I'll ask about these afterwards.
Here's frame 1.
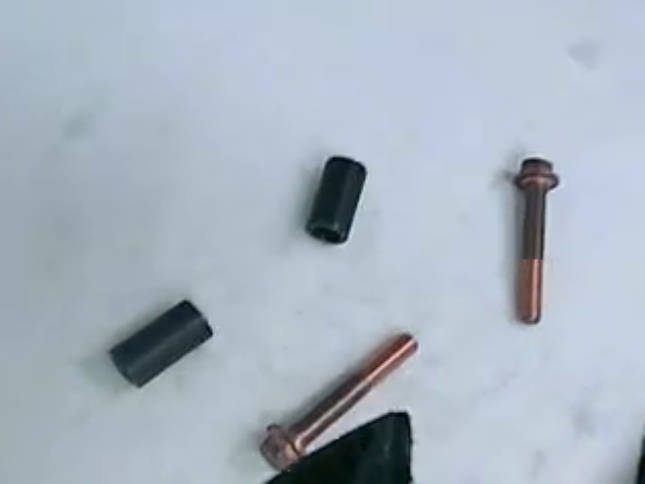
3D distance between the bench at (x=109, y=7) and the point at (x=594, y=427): 27.0 centimeters
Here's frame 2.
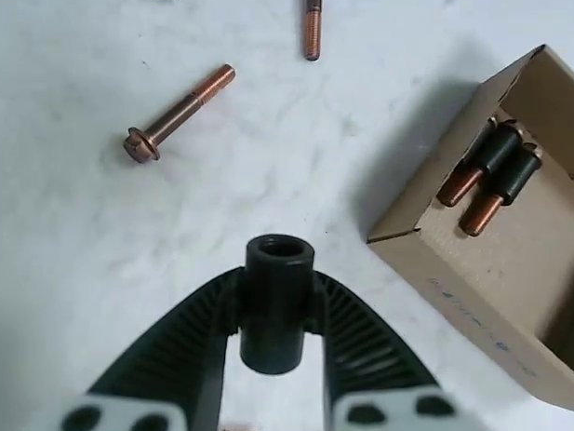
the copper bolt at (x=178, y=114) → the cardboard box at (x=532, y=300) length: 24.4 centimeters
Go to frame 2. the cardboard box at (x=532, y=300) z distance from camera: 26.8 centimeters
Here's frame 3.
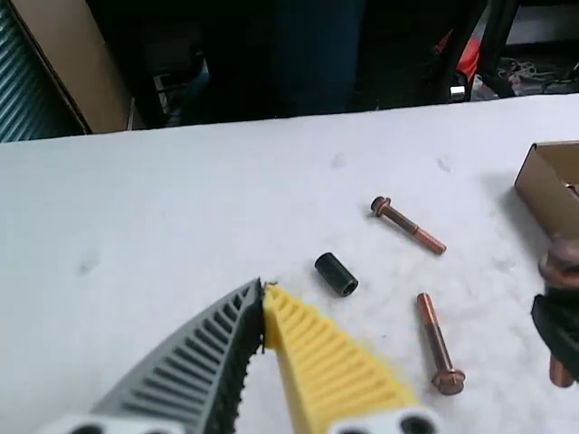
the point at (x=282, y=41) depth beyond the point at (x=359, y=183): 9.8 centimeters
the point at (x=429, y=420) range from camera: 7.6 centimeters
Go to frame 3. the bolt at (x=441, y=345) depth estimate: 26.5 centimeters
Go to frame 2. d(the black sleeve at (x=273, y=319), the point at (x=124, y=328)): 11.6 centimeters
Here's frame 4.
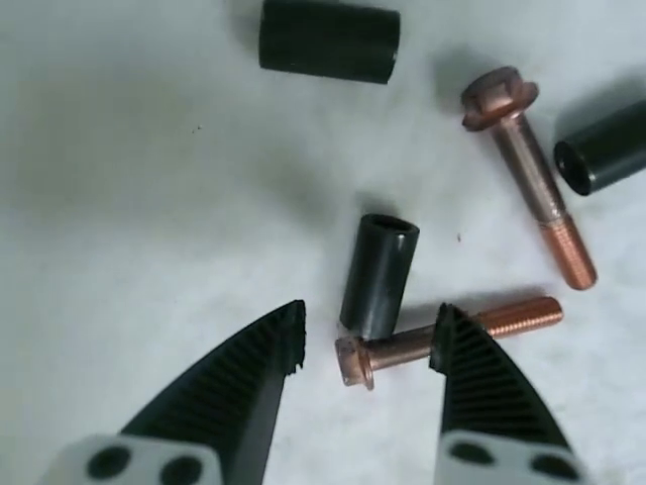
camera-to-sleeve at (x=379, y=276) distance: 12.8 centimeters
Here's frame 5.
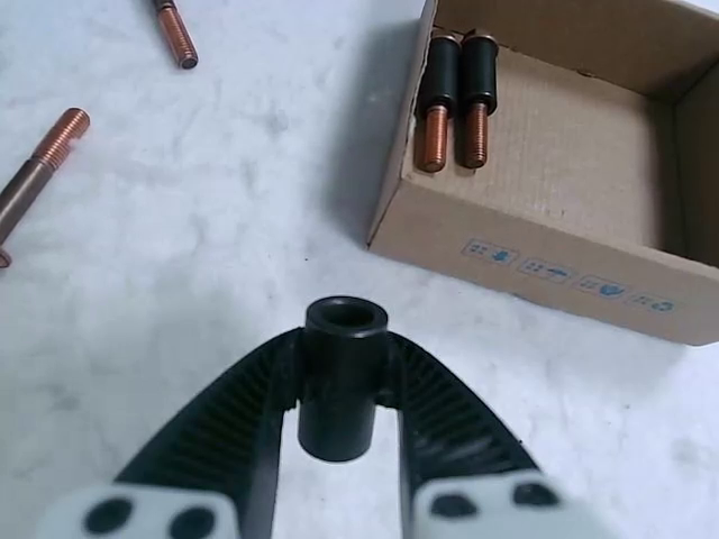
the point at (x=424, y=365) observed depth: 11.7 centimeters
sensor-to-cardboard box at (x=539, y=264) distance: 18.7 centimeters
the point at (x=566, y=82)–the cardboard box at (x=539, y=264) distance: 13.3 centimeters
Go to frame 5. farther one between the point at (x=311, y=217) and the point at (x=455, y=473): the point at (x=311, y=217)
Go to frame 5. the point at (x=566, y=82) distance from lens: 26.9 centimeters
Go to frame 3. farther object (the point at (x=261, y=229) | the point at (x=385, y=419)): the point at (x=261, y=229)
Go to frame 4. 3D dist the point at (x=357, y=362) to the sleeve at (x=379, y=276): 2.9 centimeters
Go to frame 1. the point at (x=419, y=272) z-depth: 37.5 centimeters
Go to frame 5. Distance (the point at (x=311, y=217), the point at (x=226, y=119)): 5.9 centimeters
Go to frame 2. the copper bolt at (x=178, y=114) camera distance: 22.0 centimeters
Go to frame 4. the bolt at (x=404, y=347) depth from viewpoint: 14.1 centimeters
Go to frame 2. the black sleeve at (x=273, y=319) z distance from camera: 12.1 centimeters
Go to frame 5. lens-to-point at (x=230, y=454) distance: 8.8 centimeters
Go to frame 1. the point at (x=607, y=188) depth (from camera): 40.2 centimeters
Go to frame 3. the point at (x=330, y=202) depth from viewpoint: 38.3 centimeters
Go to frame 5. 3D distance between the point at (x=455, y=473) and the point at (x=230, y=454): 3.8 centimeters
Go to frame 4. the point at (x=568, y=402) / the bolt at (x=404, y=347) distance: 7.0 centimeters
